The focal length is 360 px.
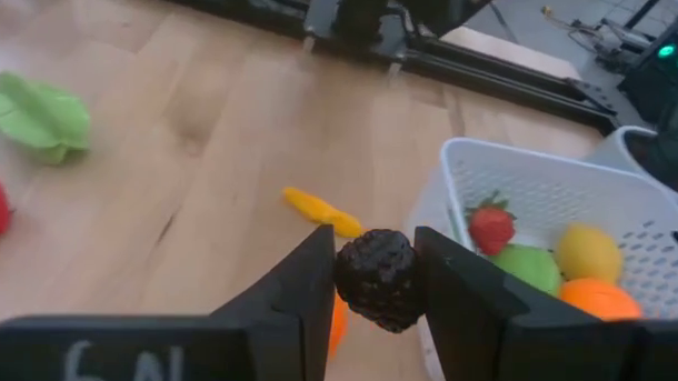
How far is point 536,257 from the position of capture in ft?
0.845

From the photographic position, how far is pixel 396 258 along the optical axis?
3.70 inches

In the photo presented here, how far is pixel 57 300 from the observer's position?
0.636 feet

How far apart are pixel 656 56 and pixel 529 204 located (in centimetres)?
332.0

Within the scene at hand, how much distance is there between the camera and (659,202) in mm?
278

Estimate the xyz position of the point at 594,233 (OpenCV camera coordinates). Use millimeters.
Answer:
(206, 35, 293)

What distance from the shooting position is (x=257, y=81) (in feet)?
1.183

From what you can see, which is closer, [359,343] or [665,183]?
[359,343]

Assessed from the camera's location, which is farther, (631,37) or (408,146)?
(631,37)

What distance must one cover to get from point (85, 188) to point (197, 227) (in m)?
0.079

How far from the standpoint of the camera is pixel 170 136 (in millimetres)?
286

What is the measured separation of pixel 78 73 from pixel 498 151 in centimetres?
34.3

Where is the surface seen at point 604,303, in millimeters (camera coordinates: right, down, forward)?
(176, 75, 242)

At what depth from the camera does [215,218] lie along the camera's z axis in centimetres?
25.3

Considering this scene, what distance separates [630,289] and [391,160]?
216 mm

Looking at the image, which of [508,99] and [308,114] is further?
[508,99]

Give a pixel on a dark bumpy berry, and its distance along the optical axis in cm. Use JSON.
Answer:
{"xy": [380, 279], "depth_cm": 9.2}

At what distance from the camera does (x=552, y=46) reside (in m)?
2.976
